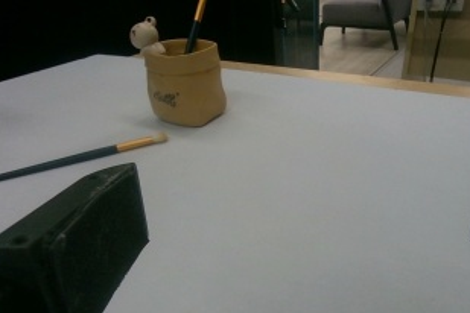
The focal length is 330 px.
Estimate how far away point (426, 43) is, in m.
1.405
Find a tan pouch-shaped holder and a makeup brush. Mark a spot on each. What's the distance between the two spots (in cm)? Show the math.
Tan pouch-shaped holder: pixel (186, 93), depth ≈ 33.7 cm
Makeup brush: pixel (101, 152), depth ≈ 31.7 cm
Gap in the image plane ≈ 9.8 cm
Depth gap = 33.7 − 31.7 = 2.0 cm
Total distance = √(gap in the image plane² + depth gap²) = √(9.8² + 2.0²) = 10.0 cm
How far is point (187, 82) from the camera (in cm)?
33.1
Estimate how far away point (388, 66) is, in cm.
270.2
